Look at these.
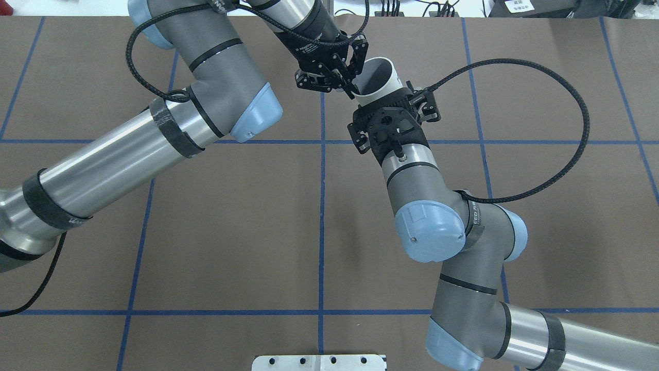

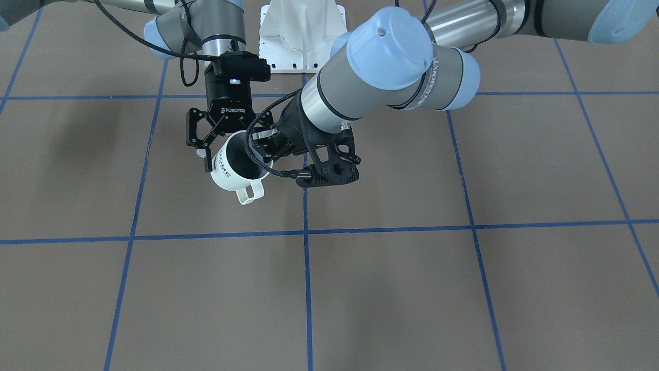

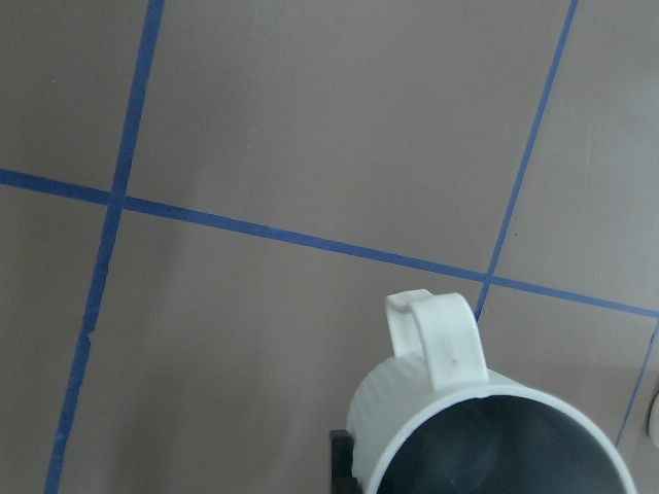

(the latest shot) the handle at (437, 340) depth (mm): 175
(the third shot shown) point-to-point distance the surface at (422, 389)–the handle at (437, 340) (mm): 19
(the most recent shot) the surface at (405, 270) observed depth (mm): 482
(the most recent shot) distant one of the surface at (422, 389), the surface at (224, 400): surface at (224, 400)
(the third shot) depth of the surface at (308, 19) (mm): 381
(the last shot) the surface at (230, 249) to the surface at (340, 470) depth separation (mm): 204
